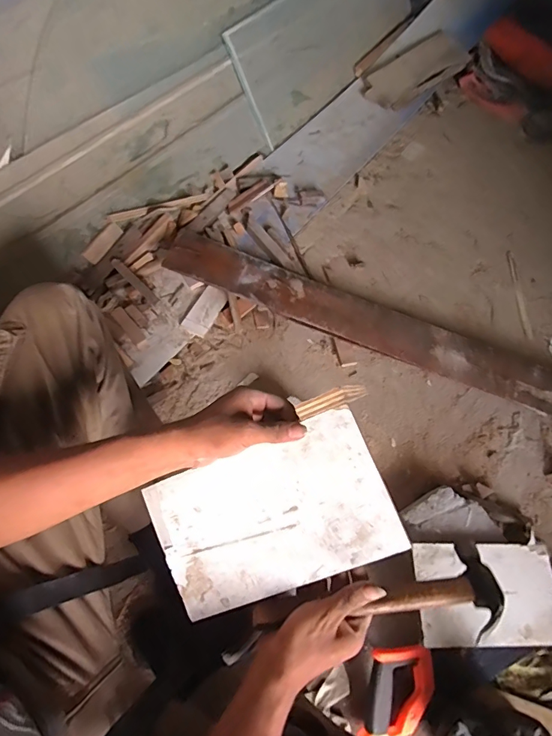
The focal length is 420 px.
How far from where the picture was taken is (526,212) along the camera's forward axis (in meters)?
1.288

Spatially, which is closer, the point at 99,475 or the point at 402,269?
the point at 99,475

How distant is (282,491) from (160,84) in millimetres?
968

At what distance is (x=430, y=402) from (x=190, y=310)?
0.570 metres

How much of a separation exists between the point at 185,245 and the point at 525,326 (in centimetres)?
85.0

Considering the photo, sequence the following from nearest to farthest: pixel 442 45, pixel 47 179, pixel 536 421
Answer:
pixel 47 179, pixel 536 421, pixel 442 45

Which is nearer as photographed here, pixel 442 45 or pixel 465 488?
pixel 465 488

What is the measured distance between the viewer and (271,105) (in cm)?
120.2

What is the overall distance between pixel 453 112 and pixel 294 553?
5.105 ft

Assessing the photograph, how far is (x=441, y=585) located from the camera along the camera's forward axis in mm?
440

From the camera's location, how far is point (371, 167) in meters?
1.249

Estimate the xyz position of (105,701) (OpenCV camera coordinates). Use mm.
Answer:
(-154, 300, 381)

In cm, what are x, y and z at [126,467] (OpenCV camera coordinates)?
(-13.9, 9.3, 39.4)

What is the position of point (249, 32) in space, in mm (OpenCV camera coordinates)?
(-69, -869, 1095)

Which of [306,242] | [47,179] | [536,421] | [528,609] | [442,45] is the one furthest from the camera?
[442,45]

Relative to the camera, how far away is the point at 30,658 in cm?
36.5

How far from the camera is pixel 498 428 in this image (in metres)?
0.924

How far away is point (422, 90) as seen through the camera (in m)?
1.408

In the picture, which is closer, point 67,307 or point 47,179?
point 67,307

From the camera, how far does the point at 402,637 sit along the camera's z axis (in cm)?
67.9

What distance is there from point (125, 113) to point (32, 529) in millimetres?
881

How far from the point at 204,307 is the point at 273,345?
177 mm

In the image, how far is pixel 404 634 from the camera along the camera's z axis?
26.84 inches
